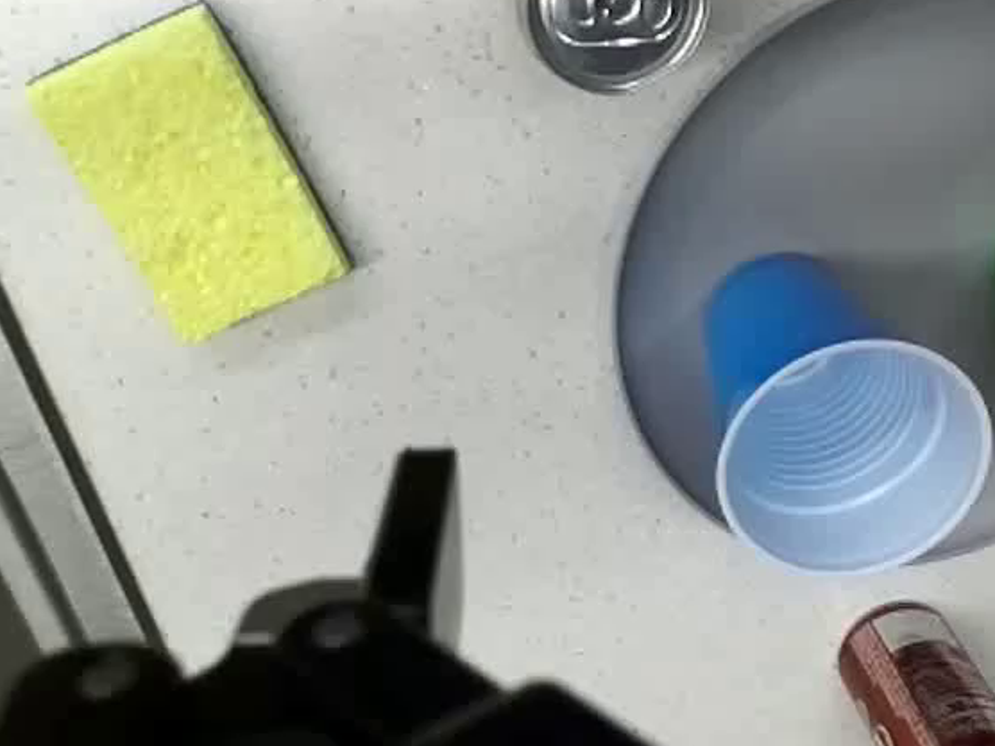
(1) Tell me the x, y and z of the flat yellow sponge as seen from the camera, in centimetres, with x forward, y left, z up.
Solution: [46.7, 13.2, 6.6]
